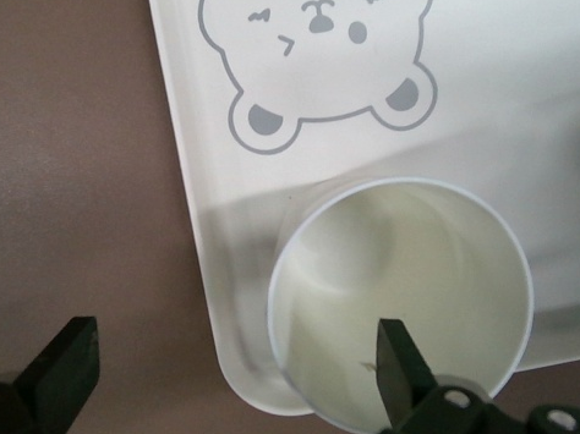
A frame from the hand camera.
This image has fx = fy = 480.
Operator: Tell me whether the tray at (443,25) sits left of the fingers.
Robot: No.
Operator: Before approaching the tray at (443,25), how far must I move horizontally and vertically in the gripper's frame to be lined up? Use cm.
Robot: 8.9 cm to the right, 12.0 cm up.
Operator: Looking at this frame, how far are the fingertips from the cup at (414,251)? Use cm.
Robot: 9.3 cm.
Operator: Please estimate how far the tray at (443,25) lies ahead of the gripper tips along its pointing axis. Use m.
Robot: 0.056 m.
